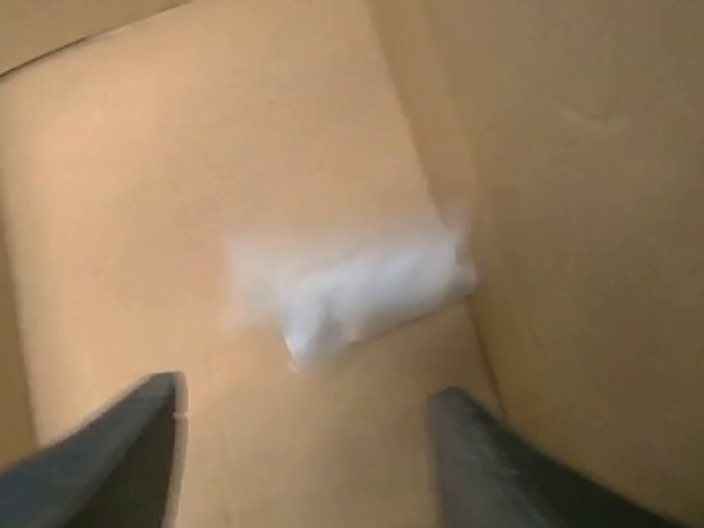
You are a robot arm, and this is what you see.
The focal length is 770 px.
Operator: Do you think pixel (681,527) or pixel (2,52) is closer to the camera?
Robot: Pixel (681,527).
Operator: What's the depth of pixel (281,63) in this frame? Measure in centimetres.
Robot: 23.5 centimeters.
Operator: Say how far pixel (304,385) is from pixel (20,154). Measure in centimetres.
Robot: 11.5 centimeters.
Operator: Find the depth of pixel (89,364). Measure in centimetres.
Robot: 21.3 centimeters.
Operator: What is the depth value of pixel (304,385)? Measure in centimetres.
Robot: 21.0 centimeters.
